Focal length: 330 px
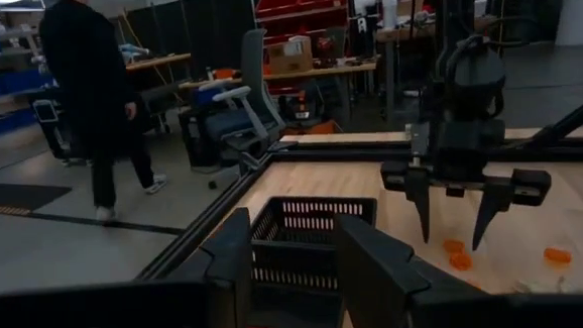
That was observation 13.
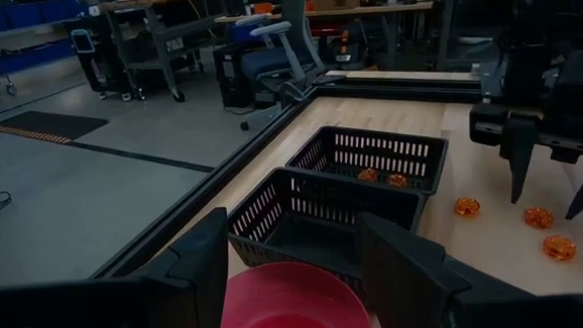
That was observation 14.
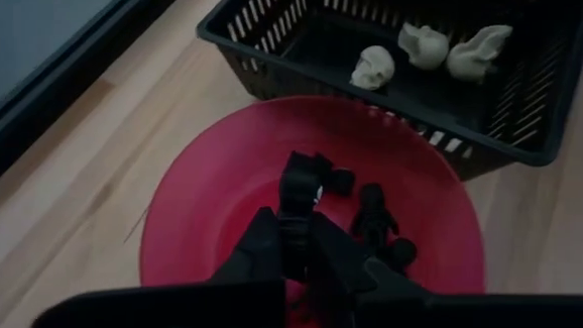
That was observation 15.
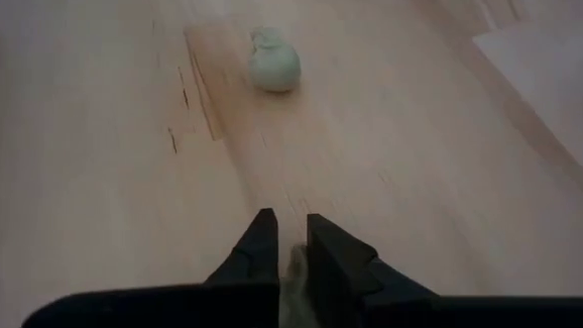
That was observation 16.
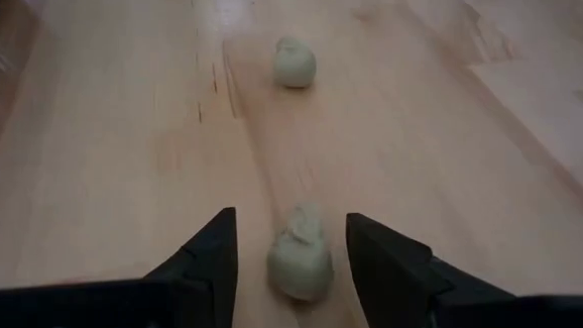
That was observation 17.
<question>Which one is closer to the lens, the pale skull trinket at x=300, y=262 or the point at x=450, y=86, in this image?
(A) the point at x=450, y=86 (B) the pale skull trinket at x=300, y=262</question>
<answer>(B) the pale skull trinket at x=300, y=262</answer>
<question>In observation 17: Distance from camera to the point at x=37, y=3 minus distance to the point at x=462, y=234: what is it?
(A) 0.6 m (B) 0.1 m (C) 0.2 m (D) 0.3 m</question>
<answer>(B) 0.1 m</answer>
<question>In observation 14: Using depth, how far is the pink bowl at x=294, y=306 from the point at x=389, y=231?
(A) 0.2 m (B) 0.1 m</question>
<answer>(A) 0.2 m</answer>
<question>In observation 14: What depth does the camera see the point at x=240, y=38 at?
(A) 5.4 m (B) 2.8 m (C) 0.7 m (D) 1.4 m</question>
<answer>(B) 2.8 m</answer>
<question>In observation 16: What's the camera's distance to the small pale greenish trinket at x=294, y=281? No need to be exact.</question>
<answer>0.1 m</answer>
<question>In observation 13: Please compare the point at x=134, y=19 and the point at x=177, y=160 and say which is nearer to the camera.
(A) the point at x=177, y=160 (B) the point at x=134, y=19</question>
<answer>(A) the point at x=177, y=160</answer>
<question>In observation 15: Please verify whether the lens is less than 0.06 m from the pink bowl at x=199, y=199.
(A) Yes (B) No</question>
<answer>(B) No</answer>
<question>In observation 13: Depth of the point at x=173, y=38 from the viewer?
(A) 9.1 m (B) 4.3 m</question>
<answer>(B) 4.3 m</answer>
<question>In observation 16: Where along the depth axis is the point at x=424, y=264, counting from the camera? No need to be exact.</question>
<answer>0.1 m</answer>
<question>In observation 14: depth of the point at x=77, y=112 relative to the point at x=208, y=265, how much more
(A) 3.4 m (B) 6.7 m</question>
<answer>(A) 3.4 m</answer>
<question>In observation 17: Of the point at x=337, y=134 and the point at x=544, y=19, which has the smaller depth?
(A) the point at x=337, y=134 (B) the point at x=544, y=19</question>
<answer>(A) the point at x=337, y=134</answer>
